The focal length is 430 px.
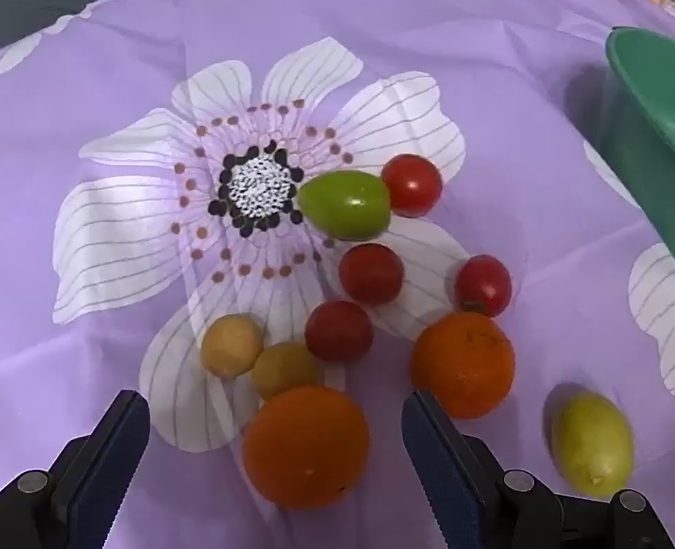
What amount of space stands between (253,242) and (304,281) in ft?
0.107

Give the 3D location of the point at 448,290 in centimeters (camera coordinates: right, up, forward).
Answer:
(5.4, -0.8, 20.1)

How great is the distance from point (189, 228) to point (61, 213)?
71mm

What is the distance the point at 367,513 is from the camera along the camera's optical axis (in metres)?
0.146

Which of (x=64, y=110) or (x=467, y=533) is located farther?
(x=64, y=110)

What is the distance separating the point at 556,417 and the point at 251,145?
7.76 inches

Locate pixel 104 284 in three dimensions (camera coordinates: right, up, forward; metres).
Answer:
(-0.103, -0.004, 0.170)

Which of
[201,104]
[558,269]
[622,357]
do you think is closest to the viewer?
[622,357]

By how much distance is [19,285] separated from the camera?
0.192 m

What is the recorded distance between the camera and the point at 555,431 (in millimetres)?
154

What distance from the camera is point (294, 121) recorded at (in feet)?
0.729

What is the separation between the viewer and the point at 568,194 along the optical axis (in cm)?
20.6

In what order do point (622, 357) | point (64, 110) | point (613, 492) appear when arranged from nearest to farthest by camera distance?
point (613, 492) < point (622, 357) < point (64, 110)

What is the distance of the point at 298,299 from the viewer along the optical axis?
0.651ft

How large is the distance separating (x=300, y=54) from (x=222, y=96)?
0.068 metres

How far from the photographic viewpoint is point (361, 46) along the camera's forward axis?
0.287 meters

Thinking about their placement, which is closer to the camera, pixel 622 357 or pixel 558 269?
pixel 622 357

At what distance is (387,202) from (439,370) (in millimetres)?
83

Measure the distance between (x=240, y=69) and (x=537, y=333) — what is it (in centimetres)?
24.1

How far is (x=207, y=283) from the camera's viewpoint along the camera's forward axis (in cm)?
19.9

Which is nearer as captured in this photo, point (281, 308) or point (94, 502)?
point (94, 502)

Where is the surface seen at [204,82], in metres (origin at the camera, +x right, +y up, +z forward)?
(-0.086, 0.130, 0.256)

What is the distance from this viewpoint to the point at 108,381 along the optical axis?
0.148 meters
